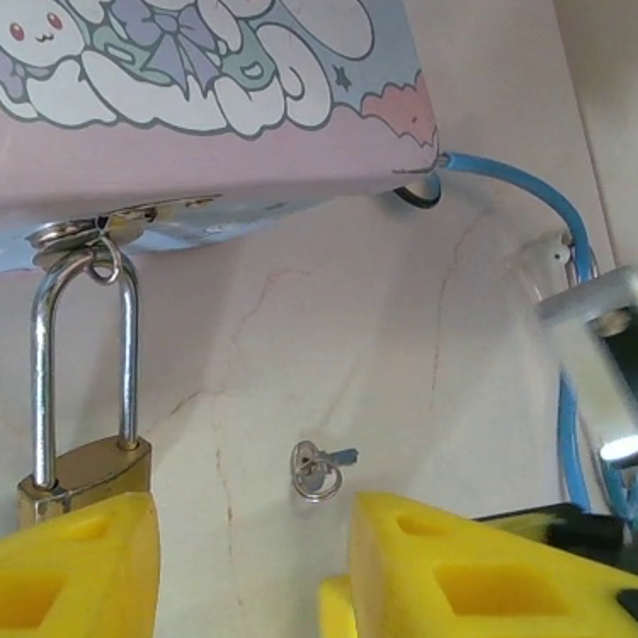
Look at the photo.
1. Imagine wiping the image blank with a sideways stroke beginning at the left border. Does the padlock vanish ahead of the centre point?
Yes
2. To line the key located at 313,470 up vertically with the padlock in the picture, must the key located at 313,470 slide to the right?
No
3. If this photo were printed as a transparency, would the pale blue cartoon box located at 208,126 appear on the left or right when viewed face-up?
Left
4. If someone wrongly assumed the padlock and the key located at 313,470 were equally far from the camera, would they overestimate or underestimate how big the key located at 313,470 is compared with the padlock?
Underestimate
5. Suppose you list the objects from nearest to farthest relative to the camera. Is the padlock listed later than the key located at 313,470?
No
